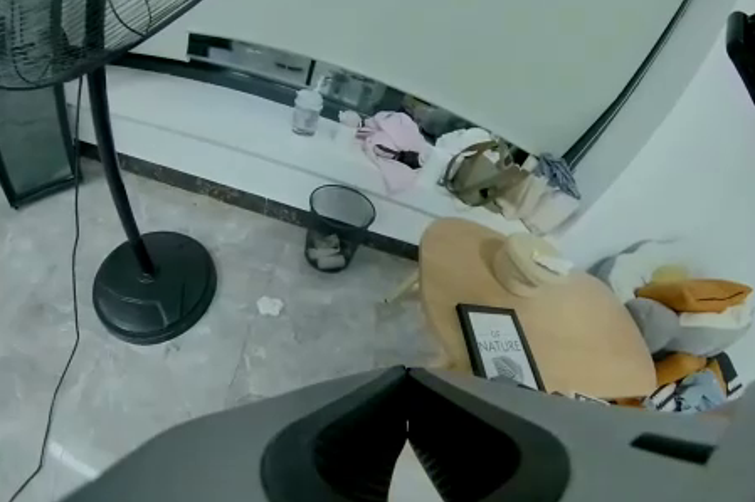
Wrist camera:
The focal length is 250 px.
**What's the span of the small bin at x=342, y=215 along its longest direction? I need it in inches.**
12.6 inches.

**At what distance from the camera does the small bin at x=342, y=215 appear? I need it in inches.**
37.3 inches.

